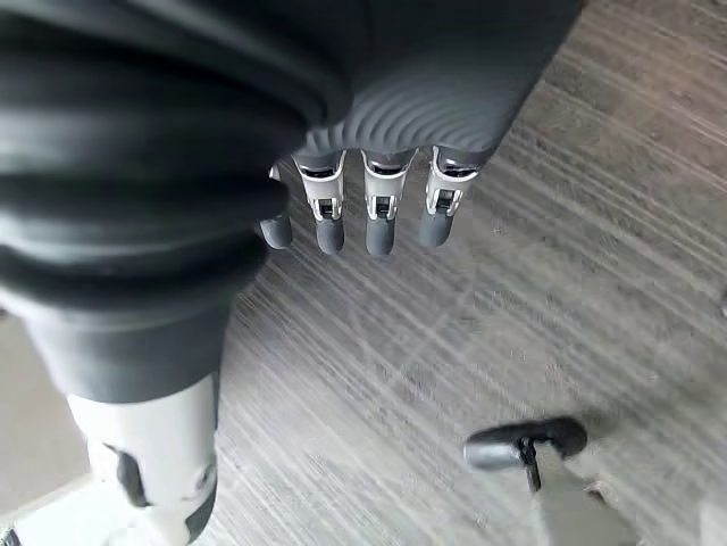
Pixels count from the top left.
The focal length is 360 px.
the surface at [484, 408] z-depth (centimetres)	65.8
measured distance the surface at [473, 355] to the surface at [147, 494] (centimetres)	66.6
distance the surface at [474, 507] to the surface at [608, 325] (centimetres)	38.8
